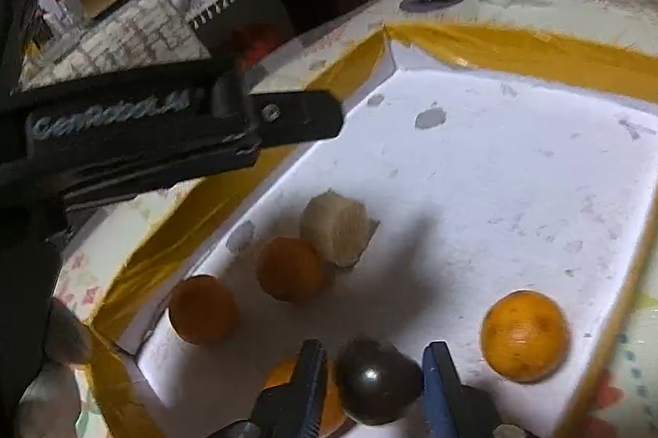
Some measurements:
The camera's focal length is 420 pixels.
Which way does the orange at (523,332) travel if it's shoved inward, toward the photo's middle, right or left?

left

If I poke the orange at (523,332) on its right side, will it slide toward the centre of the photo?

yes

